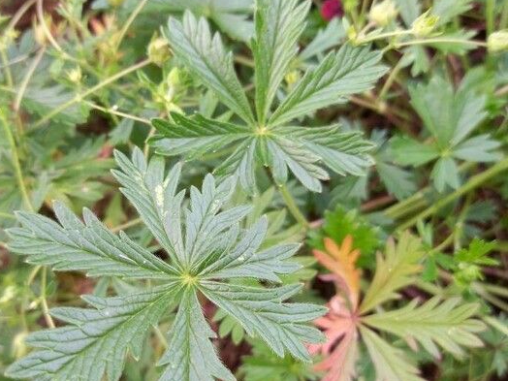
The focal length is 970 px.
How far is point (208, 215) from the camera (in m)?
0.25
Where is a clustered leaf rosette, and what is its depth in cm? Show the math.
Position in the image: (173, 288)
Edge pixels: (27, 337), (298, 265)
Size in pixels = √((298 − 27)² + (337 − 265)²) = 280 px
Actual size ≈ 7.2 cm
Depth = focal length × actual size / size in pixels = 970 × 7.2 / 280 = 24.9 cm
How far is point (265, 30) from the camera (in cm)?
26.5
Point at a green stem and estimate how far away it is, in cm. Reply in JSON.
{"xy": [2, 118], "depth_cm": 29.1}
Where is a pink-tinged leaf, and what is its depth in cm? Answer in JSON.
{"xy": [337, 353], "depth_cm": 28.9}
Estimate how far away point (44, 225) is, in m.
0.25
